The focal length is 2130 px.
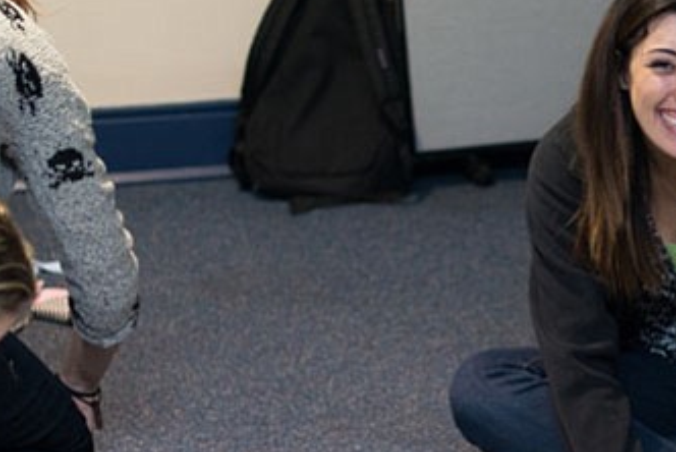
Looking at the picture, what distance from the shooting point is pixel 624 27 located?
8.15ft

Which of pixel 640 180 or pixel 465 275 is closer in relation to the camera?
pixel 640 180

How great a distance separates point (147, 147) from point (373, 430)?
61.0 inches

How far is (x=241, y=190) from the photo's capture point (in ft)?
14.1

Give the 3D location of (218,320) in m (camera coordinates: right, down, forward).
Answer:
(-0.20, 0.16, 3.54)

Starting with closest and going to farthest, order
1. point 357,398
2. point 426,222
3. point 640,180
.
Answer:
point 640,180
point 357,398
point 426,222

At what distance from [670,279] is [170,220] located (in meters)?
1.74

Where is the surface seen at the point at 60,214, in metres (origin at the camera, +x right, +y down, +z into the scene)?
(-0.35, -0.01, 2.72)

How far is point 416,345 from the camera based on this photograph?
3.36 metres

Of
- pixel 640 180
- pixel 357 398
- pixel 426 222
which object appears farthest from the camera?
pixel 426 222

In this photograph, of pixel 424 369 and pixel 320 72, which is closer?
pixel 424 369

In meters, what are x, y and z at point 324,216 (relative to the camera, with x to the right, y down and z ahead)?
(-0.03, -0.02, 4.09)

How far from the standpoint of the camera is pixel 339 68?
424 cm

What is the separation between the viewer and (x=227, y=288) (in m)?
3.71

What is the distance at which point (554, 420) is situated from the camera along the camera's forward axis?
102 inches

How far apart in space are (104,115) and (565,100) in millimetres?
943

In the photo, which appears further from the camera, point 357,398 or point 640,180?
point 357,398

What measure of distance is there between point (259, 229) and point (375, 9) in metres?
0.52

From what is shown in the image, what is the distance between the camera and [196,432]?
120 inches

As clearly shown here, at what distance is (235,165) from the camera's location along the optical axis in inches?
171

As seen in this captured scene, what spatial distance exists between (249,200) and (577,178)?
176 cm

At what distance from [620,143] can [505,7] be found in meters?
1.77

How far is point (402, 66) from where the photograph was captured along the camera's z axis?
425 cm
